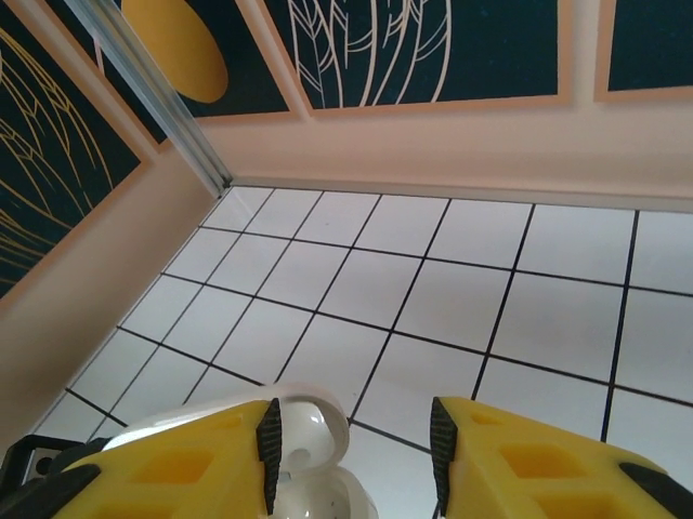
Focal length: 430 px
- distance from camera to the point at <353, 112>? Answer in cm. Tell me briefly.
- 55.9 cm or so.
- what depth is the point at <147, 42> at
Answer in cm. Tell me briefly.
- The camera is 62.7 cm from the point at <147, 42>.
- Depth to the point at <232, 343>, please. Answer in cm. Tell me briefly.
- The point at <232, 343> sits about 51.7 cm away.
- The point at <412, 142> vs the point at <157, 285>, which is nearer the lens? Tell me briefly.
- That would be the point at <412, 142>.
